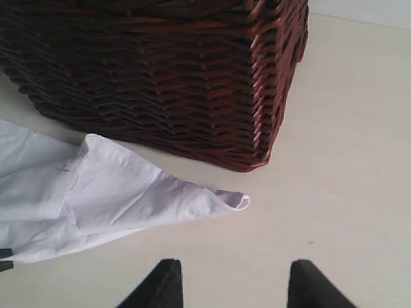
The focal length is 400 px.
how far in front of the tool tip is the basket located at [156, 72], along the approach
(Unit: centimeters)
Estimated 22.0 centimeters.
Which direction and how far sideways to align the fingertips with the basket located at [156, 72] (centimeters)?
Looks like 6.0 centimeters left.
